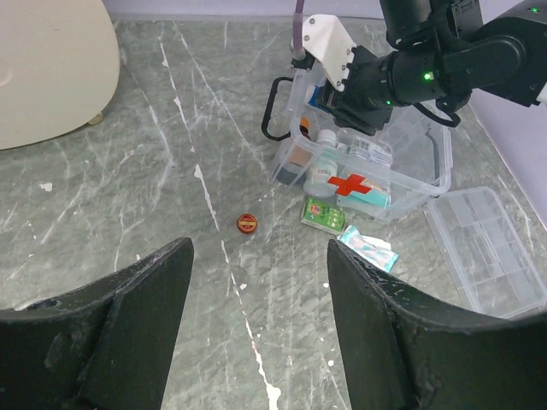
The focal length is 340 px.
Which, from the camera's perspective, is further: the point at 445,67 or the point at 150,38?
the point at 150,38

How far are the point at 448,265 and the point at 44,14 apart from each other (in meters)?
0.58

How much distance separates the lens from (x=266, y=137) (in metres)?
0.51

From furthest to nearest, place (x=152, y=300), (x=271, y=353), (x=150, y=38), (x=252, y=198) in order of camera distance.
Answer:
1. (x=150, y=38)
2. (x=252, y=198)
3. (x=271, y=353)
4. (x=152, y=300)

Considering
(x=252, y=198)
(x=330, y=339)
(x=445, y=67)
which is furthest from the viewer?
(x=252, y=198)

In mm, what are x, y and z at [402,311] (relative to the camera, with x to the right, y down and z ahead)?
(30, 24, 77)

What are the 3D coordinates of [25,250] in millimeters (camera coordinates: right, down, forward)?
(-267, 47, 357)

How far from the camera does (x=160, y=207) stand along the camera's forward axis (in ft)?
1.38

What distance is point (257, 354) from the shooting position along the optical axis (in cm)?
38.6

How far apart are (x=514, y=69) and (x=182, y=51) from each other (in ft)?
1.49

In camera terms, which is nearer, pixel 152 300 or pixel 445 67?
pixel 152 300

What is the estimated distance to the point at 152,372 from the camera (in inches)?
4.20

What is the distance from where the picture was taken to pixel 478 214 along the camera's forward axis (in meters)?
0.58

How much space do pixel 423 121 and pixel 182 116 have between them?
1.176 ft

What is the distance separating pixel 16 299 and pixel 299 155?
0.35 metres

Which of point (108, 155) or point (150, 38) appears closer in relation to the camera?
point (108, 155)

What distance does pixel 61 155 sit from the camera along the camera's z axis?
1.343 feet

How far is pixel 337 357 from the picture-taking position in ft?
1.35

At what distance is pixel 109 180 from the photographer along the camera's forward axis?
1.359ft

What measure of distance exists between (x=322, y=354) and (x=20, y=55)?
43.7cm

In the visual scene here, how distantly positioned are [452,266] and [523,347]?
0.54 m

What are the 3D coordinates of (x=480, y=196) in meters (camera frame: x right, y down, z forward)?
(0.379, -0.020, 0.604)

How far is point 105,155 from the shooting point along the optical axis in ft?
1.40
